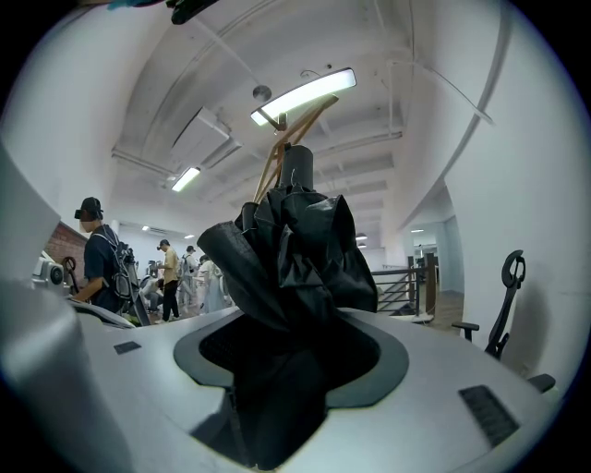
the surface at (247, 122) depth (from camera)	1.70m
distance the surface at (247, 122) to the surface at (341, 151)	1.77m
Euclidean the surface at (221, 175)–the surface at (189, 328)	3.65m
distance from camera to the surface at (296, 274)	0.08m
the surface at (200, 214) or the surface at (189, 328) in front	the surface at (189, 328)
the surface at (409, 211) depth	2.42m
